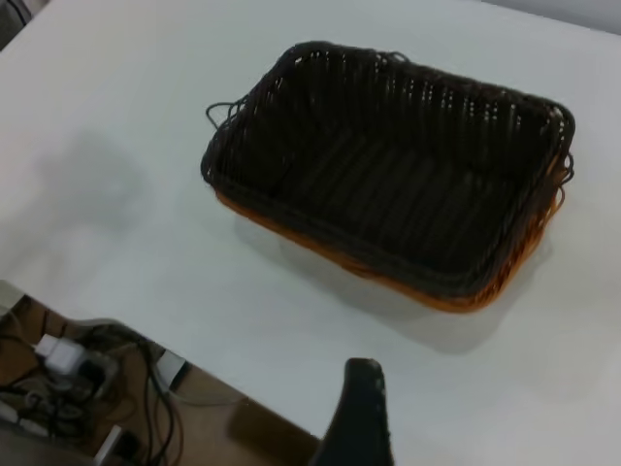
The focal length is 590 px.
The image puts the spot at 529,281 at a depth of 58 cm.
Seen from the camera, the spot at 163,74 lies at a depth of 82 cm.
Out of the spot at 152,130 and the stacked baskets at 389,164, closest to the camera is the stacked baskets at 389,164.
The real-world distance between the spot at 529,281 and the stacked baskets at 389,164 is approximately 20 cm.
